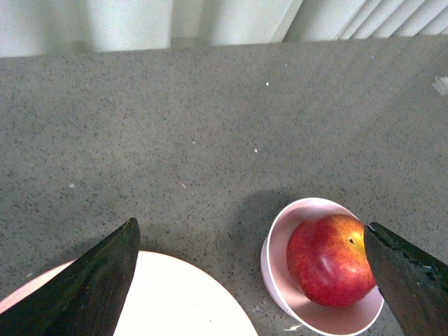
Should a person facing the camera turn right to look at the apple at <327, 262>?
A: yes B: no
B
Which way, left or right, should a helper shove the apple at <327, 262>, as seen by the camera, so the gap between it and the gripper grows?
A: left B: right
B
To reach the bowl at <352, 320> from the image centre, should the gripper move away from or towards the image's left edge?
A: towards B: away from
B
